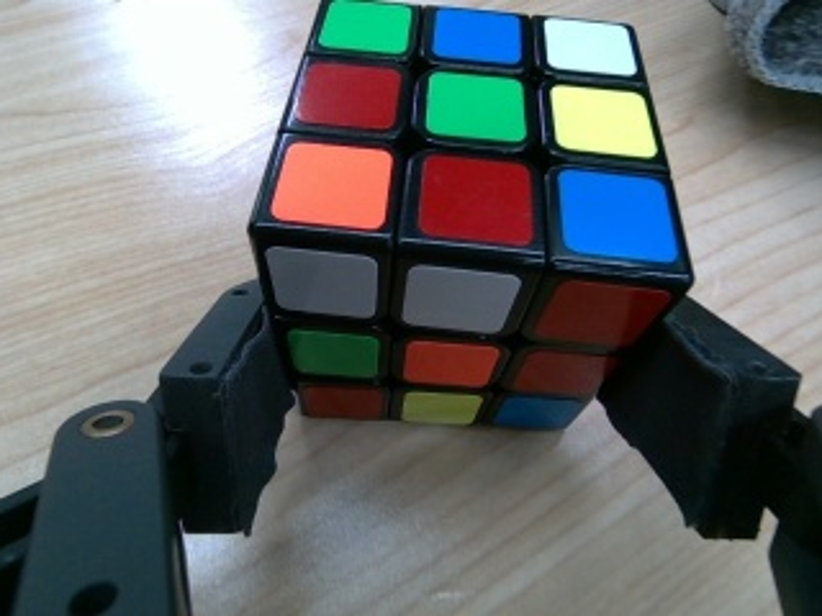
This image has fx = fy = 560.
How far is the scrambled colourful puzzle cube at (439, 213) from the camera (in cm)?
6.4
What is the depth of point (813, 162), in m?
0.164
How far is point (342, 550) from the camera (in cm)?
10.1
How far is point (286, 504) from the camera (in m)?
0.105
